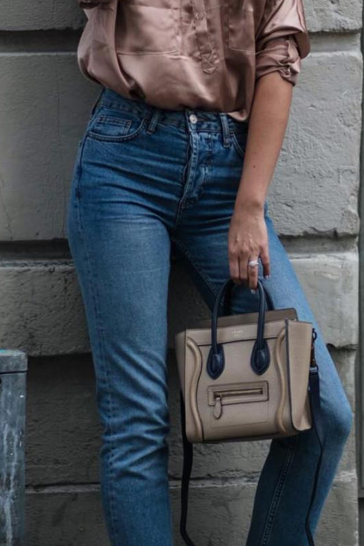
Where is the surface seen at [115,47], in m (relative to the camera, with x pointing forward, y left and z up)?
(6.99, 0.15, 0.52)

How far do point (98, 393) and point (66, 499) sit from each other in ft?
1.94

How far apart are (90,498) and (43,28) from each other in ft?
3.95

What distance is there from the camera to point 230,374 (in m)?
6.69

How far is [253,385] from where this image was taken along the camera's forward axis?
666cm

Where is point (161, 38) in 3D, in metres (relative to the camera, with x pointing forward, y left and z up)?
(6.97, 0.05, 0.54)

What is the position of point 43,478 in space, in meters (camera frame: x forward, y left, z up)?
(7.71, 0.35, -0.52)

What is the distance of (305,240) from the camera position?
25.7 feet

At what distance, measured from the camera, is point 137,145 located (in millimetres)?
7023

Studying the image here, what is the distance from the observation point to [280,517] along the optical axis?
7169 mm

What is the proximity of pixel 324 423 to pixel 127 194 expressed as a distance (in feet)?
2.30

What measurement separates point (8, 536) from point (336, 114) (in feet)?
4.93

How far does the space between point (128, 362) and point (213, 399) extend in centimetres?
43

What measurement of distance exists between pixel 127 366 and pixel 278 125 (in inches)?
26.0

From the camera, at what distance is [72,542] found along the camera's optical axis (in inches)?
304

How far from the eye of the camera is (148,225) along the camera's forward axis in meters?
7.05

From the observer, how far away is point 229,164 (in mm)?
7140

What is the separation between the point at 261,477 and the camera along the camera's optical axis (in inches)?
285
